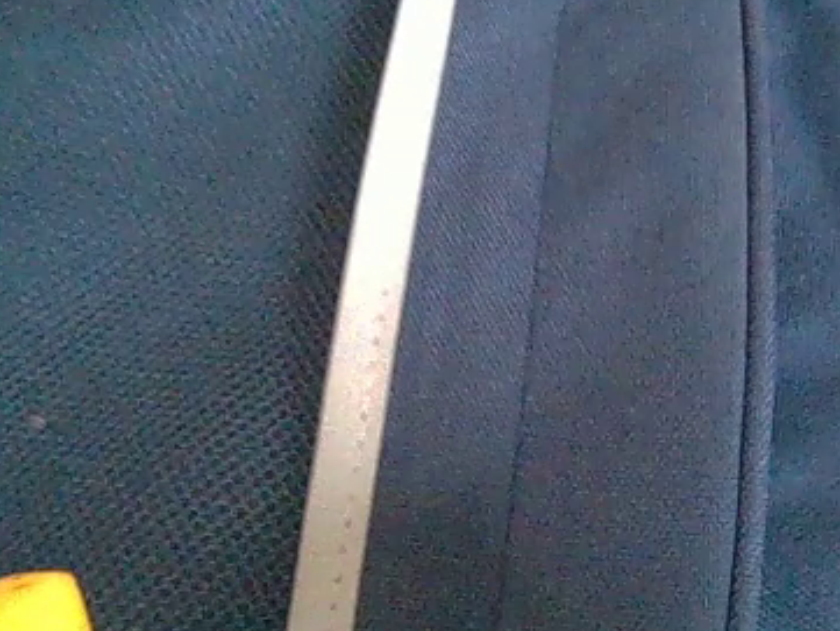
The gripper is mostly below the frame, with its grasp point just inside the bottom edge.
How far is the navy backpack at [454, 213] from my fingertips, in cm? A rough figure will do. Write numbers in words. Seven centimetres.
